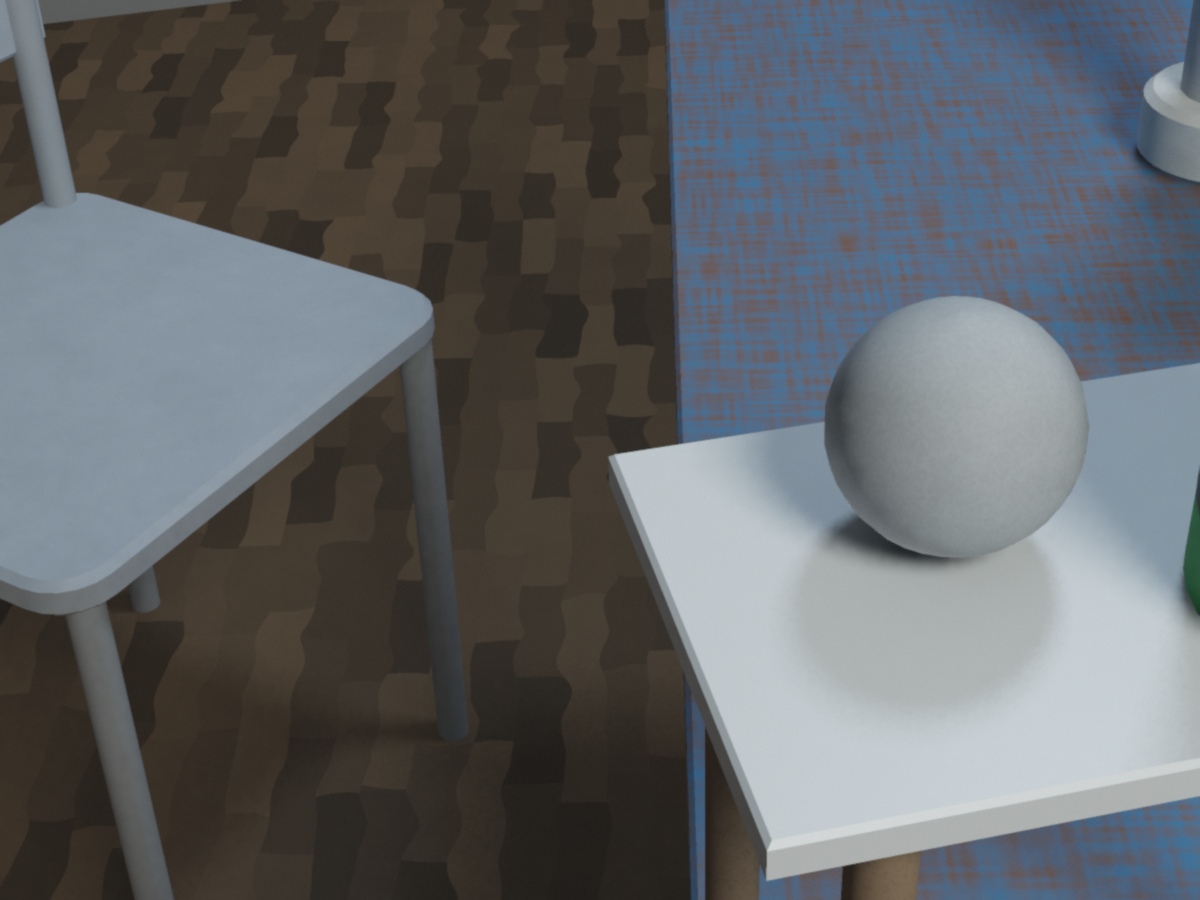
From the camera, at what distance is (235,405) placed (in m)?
1.449

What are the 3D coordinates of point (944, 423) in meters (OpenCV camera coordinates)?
(0.053, -0.004, 0.301)

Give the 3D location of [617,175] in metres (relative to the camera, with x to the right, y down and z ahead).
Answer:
(0.024, -0.383, 2.731)

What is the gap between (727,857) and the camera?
0.402m

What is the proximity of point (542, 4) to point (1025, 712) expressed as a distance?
3.050 m

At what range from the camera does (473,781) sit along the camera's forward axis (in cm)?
176.8

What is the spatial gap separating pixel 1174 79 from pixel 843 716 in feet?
2.410

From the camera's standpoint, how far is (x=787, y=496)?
34.3 cm

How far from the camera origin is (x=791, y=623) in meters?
0.315

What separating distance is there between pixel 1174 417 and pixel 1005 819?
107 millimetres

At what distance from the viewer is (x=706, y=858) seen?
0.407m

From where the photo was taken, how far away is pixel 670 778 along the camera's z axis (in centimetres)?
176.3

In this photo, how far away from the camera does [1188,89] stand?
3.068 ft

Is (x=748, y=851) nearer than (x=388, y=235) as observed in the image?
Yes

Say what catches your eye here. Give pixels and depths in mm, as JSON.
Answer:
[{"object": "ball", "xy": [956, 427], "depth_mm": 300}]

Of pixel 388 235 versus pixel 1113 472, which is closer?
pixel 1113 472

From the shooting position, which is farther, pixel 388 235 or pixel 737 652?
pixel 388 235

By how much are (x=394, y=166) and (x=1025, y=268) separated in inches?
78.04
